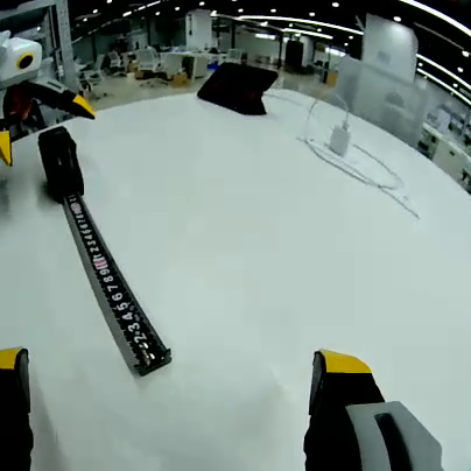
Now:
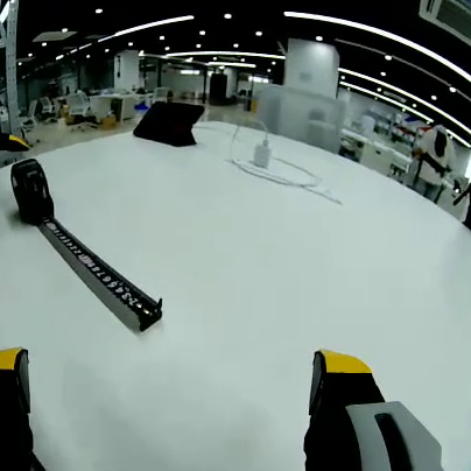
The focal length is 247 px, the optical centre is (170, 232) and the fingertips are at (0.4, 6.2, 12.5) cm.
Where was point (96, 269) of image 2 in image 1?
[108, 275]
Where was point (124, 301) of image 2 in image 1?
[121, 312]
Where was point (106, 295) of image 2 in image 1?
[107, 303]
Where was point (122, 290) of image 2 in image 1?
[123, 300]
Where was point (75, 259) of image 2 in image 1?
[89, 256]
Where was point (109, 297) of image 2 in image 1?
[109, 306]
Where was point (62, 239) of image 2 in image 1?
[82, 229]
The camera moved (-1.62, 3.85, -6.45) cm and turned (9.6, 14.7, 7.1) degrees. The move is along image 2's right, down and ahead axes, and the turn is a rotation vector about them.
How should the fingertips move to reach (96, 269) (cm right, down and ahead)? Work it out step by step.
In image 1: (108, 275)
Lens distortion: small
Without the rotation = (108, 275) rotated by (-9.6, -14.7, -7.1) degrees = (39, 340)
Shift in y = 340 - 269 = 71 px
Pixels from centre = 340 - 232 = 108 px
Depth = (focal length × move down - pixels from centre × move ahead) / shift = (247 × 3.85 - 108 × (-6.45)) / 71 = (950.95 - (-696.6)) / 71 = 1647.55 / 71 = 23.2 cm
Right of the camera ≈ -7.3 cm
Down from the camera ≈ 3.7 cm
From the fingertips = (right, down, depth) - fingertips = (-7.3, 3.7, 23.2) - (0.4, 6.2, 12.5) = (-7.7, -2.5, 10.7) cm
If I closed now, would that point be between the fingertips? no
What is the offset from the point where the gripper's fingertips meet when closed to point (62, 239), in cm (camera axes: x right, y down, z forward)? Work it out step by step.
In image 1: (82, 229)
Lens distortion: too large to triangulate
Depth ≈ 27.9 cm
Right of the camera ≈ -13.1 cm
Down from the camera ≈ 0.9 cm
From the fingertips = (right, down, depth) - fingertips = (-13.1, 0.9, 27.9) - (0.4, 6.2, 12.5) = (-13.5, -5.3, 15.4) cm
If I closed now, would that point be between the fingertips? no
